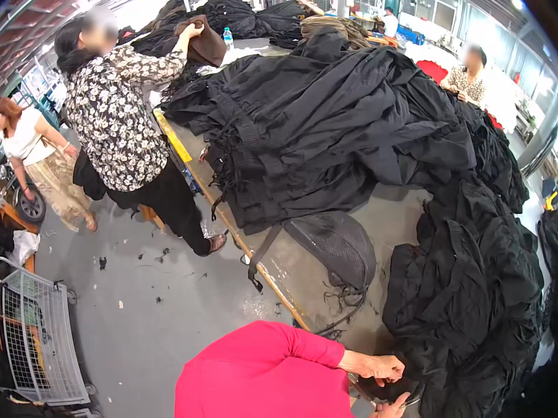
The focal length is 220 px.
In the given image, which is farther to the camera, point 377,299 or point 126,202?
point 126,202

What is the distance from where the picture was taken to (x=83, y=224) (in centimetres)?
135.1

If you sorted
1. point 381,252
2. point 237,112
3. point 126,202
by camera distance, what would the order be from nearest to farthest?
point 237,112, point 381,252, point 126,202

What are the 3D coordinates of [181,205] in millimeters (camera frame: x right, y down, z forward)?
(-451, -20, 928)

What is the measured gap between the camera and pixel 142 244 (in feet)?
4.49

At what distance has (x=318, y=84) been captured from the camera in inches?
15.58

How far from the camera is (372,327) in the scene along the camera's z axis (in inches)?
17.83

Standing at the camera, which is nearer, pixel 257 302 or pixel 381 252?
pixel 381 252

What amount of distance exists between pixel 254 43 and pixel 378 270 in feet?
5.74

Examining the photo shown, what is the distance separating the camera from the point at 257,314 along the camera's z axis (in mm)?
1159

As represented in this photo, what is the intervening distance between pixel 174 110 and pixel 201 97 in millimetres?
138

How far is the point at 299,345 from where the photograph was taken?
0.32 metres

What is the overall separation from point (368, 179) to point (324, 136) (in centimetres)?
25.3

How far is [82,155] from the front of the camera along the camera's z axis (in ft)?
2.75

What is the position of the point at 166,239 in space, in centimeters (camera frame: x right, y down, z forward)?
(-80.4, 22.1, 138.9)

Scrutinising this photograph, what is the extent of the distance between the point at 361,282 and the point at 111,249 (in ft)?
5.78

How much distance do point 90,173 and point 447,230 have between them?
1.67m

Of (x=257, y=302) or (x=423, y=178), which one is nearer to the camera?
(x=423, y=178)

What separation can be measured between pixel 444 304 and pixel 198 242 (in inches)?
47.10

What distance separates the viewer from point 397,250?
514 mm

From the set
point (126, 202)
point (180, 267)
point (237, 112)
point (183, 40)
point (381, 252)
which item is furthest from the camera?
point (180, 267)

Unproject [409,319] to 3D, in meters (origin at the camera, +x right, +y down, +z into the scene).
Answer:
(0.327, 0.266, 0.404)

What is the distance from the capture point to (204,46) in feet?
2.53
